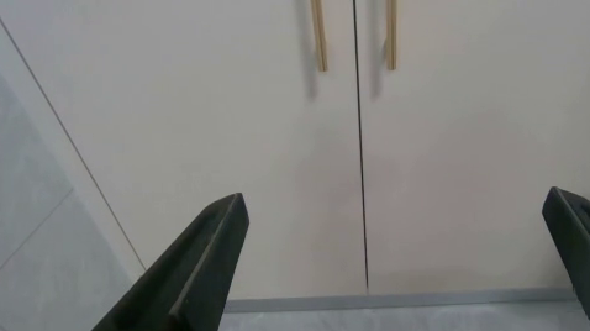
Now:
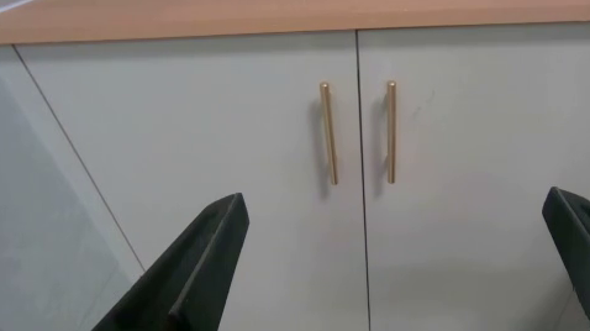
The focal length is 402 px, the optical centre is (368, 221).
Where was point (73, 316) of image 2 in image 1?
[10, 236]
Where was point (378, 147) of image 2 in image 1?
[375, 26]
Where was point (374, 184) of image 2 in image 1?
[371, 80]
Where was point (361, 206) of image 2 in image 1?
[355, 111]
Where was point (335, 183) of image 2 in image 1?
[323, 69]
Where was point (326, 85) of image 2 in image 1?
out of view
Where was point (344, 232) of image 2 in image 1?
[337, 147]
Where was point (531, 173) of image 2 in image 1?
[556, 67]
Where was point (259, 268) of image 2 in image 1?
hidden
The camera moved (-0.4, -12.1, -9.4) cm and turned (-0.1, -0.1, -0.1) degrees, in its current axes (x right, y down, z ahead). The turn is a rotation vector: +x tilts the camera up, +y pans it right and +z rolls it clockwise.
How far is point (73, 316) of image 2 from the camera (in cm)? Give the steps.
Same point in image 1: (10, 236)
Lens distortion: too large to triangulate
Depth ~ 57.2 cm
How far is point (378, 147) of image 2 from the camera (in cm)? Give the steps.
Same point in image 1: (375, 26)
Lens distortion: small
Corrected for the turn = (375, 26) rotated by (0.1, 0.1, 0.1) degrees = (376, 25)
Parallax in y = 25 - 147 = -122 px
Pixels from centre = 25 - 221 = -196 px
Depth = (focal length * move down - pixels from centre * move ahead) / parallax = (402 * (-12.1) - (-196) * (-9.4)) / (-122) = (-4864.2 - 1842.4) / (-122) = -6706.6 / (-122) = 55.0 cm
